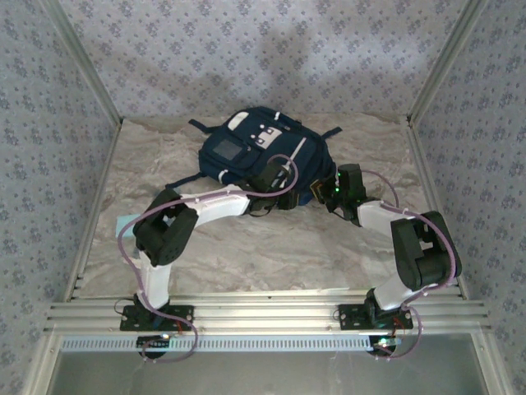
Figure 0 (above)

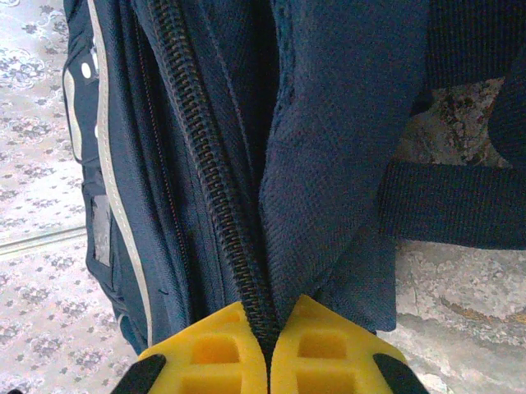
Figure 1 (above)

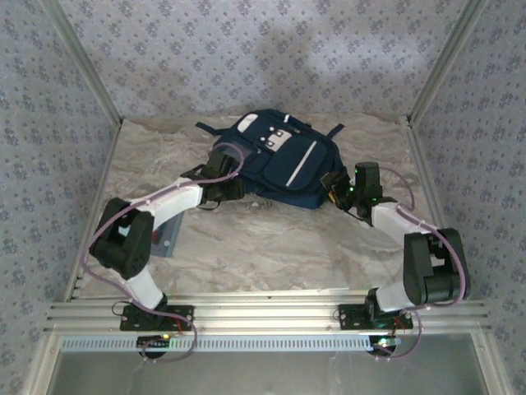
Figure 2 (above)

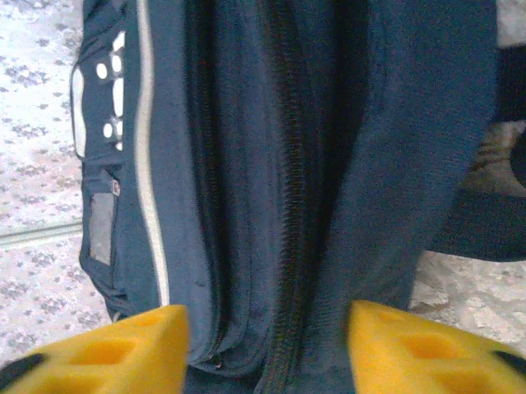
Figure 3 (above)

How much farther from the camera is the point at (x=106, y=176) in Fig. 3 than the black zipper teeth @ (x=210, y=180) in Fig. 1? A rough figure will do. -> 25 cm
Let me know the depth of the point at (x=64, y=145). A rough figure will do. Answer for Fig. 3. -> approx. 58 cm
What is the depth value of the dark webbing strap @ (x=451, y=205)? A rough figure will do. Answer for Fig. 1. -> approx. 10 cm
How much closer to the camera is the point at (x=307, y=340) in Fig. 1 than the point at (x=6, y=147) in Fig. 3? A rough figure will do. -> 46 cm
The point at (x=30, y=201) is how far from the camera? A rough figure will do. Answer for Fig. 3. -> approx. 68 cm
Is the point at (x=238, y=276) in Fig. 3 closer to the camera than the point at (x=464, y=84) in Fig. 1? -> no
